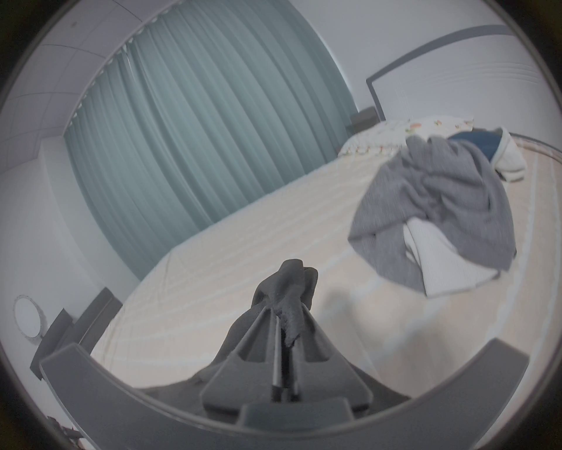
the depth at the point at (271,99)?
a: 0.665 meters b: 1.015 meters
Answer: b
the depth at the point at (309,170)?
a: 0.860 meters b: 1.278 meters c: 1.899 meters
Answer: b
the depth at the point at (215,258)?
a: 0.504 meters b: 0.924 meters
Answer: a
the depth at the point at (359,244)?
a: 0.110 meters b: 0.055 meters c: 0.027 meters d: 0.223 meters
Answer: d
the depth at the point at (258,139)?
a: 2.378 meters b: 1.145 meters c: 4.940 meters d: 10.261 meters
Answer: b
the depth at the point at (267,184)?
a: 2.764 meters b: 0.612 meters c: 0.288 meters d: 1.300 meters
Answer: d
